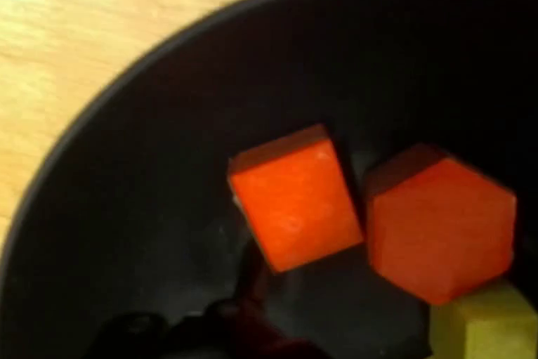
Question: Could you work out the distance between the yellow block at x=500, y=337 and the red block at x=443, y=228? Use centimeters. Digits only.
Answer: 3.1

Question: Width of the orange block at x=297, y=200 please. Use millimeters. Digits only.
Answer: 28

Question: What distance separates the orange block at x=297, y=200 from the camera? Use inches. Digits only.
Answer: 5.3

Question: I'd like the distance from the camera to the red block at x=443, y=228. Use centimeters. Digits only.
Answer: 13.2

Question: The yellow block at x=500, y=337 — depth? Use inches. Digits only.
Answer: 5.2

